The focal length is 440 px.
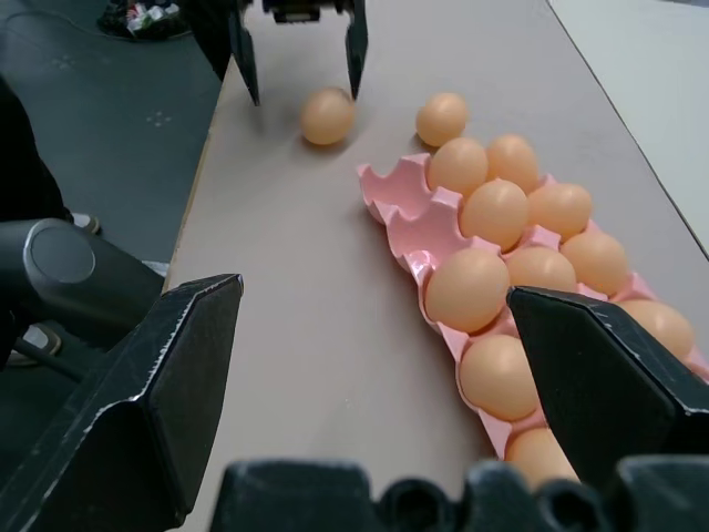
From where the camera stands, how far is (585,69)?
472 mm

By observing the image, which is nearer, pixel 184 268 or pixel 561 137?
pixel 184 268

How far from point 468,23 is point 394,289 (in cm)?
39.3

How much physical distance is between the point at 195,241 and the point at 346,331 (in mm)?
110

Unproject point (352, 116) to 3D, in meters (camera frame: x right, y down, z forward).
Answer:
(0.002, -0.112, 0.333)

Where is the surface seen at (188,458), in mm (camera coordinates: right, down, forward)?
(-25, 30, 67)

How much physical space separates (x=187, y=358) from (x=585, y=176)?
371 millimetres

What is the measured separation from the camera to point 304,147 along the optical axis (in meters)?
0.336

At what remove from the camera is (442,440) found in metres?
0.216

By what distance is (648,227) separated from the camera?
0.327m

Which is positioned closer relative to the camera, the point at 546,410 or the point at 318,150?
the point at 546,410

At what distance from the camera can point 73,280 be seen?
400mm

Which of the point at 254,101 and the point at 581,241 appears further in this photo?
the point at 254,101

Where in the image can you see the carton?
(399,212)

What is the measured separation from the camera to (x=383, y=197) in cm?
30.3

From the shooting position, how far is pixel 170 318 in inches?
2.70

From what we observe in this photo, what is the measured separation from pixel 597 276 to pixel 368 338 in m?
0.134

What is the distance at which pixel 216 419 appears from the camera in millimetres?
82
